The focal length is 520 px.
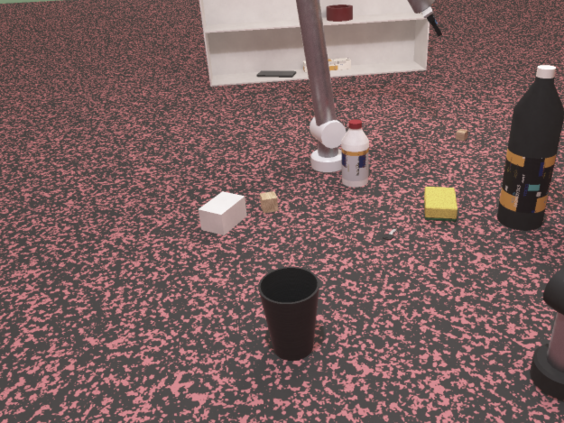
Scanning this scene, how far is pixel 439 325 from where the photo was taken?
79.0 cm

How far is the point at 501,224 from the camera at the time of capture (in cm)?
103.2

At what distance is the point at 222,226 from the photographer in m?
1.057

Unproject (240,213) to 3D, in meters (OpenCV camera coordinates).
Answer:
(-0.087, 0.004, 1.105)

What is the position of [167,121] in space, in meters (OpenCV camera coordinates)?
(-0.372, -0.294, 1.717)

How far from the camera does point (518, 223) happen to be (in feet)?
3.286

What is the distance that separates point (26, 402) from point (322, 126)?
824mm

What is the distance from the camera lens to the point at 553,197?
3.646 ft

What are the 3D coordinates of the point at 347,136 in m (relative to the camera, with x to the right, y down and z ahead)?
(0.150, -0.170, 1.177)

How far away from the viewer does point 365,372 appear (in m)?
0.718

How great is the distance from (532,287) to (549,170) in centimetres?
23.8

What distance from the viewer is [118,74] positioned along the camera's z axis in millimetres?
2311

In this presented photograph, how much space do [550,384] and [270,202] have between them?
0.651m

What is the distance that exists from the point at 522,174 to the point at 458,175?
0.932ft

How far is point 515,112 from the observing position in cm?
93.1

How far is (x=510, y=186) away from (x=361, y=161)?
0.336 metres

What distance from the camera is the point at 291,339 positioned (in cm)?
72.3
